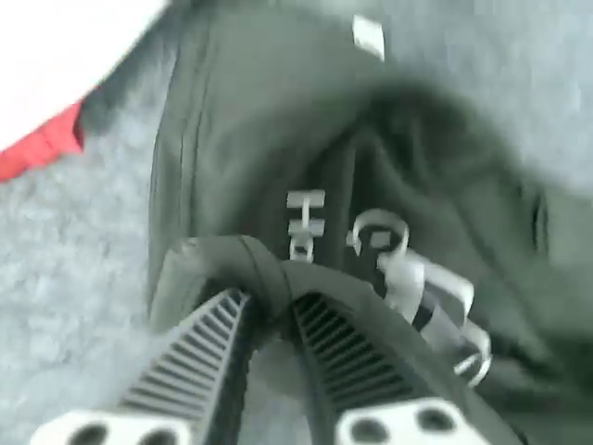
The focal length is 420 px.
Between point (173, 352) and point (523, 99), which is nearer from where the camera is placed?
point (173, 352)

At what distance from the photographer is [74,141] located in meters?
0.170

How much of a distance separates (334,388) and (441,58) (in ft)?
0.579

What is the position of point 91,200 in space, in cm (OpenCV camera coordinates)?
(-8.5, -0.8, 18.3)

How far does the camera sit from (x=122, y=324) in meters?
0.202

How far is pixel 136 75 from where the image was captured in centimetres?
17.7

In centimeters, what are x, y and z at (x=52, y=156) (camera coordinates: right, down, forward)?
(-9.7, -2.6, 17.5)

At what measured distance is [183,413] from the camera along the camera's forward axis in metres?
0.077

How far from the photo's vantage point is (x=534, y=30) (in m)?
0.202

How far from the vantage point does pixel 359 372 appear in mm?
88

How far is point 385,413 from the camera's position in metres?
0.076

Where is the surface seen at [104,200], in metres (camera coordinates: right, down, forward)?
(-0.080, -0.008, 0.185)

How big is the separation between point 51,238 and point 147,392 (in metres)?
0.129

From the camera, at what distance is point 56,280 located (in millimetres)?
191

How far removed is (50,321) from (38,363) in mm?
25

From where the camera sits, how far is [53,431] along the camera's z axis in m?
0.071

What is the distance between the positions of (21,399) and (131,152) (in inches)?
5.31

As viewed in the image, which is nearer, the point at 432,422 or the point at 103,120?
the point at 432,422

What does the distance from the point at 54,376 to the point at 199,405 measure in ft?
0.539
